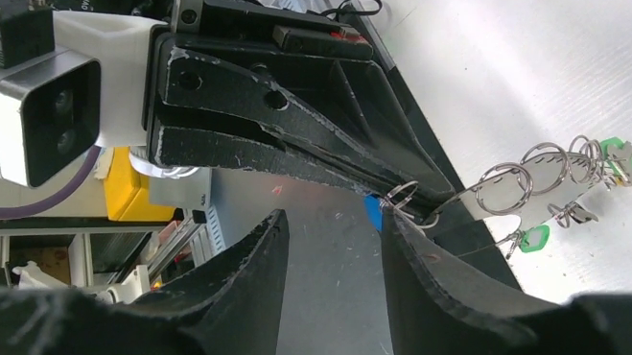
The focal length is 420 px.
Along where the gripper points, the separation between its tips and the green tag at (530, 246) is 10.7 centimeters.
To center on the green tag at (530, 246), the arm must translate right.
